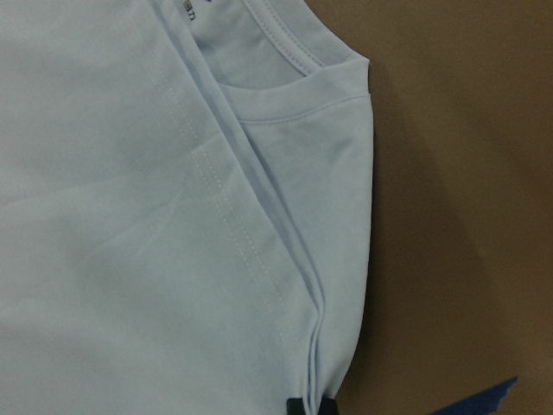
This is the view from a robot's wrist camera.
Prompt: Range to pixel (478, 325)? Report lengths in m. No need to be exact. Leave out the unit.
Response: 0.18

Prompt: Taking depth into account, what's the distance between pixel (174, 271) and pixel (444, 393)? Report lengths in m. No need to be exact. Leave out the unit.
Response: 0.14

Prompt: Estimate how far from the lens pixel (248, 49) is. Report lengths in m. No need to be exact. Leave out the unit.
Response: 0.20

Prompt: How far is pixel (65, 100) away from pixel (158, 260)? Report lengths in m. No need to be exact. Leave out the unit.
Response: 0.11

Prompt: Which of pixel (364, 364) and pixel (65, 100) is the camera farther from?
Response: pixel (65, 100)

